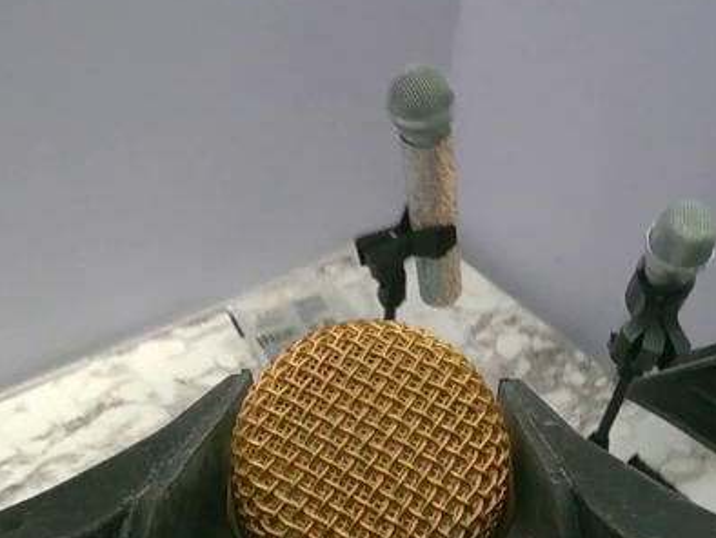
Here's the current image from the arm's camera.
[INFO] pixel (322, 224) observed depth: 102.9cm
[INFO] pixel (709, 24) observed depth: 70.1cm
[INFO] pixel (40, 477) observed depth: 75.0cm
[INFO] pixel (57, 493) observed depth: 9.0cm
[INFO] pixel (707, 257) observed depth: 49.9cm
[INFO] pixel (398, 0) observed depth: 88.6cm
